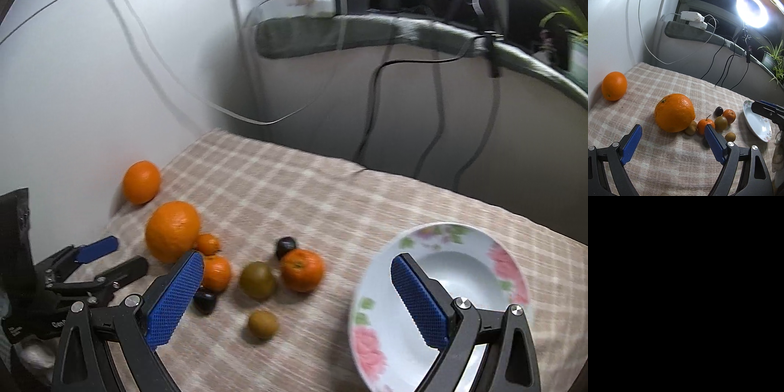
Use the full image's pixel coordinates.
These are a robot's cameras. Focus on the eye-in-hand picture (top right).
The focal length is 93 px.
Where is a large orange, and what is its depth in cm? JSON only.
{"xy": [674, 112], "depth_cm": 13.9}
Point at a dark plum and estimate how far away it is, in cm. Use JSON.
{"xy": [719, 110], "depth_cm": 21.9}
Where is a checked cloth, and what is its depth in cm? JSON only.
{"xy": [660, 150], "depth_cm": 13.8}
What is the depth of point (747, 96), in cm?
48.8
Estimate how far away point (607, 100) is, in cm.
18.5
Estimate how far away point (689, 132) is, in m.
0.17
